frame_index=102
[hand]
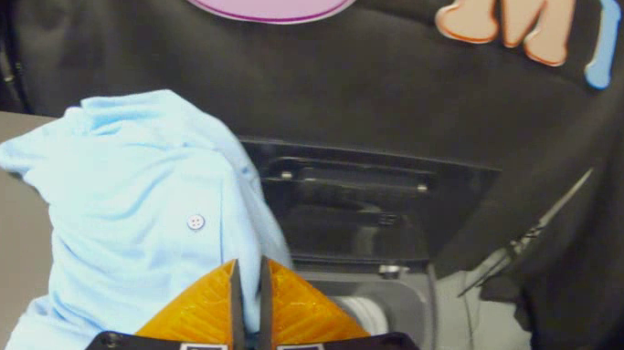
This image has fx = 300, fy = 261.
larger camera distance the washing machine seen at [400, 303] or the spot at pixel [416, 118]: The spot at pixel [416, 118]
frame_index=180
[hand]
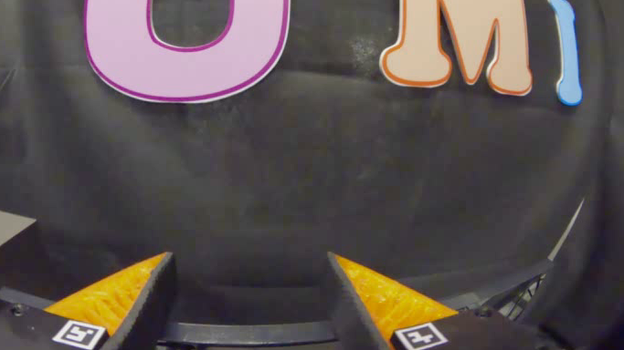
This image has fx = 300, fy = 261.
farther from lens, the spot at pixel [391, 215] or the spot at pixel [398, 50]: The spot at pixel [391, 215]
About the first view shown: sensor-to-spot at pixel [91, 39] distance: 34.2 centimetres
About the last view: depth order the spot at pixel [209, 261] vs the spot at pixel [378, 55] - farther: The spot at pixel [209, 261]
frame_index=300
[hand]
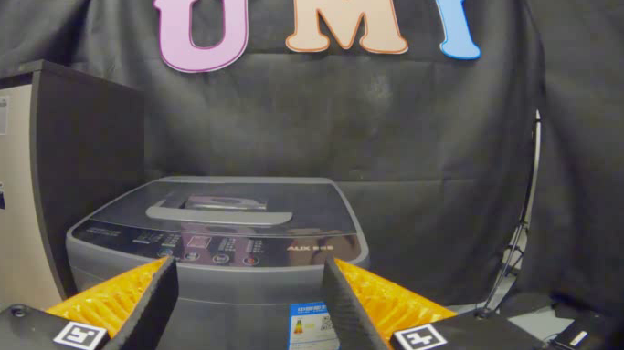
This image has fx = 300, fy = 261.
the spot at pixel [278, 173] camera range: 75.1 centimetres
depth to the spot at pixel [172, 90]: 70.4 centimetres
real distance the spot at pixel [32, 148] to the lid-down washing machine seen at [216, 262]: 26.9 centimetres
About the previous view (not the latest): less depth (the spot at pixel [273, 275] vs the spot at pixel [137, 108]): The spot at pixel [137, 108]
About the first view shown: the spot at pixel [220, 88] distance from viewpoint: 43.8 centimetres
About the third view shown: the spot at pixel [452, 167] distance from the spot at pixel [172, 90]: 80.3 centimetres
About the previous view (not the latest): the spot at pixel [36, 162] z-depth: 31.4 centimetres
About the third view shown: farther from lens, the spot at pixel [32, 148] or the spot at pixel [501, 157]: The spot at pixel [501, 157]
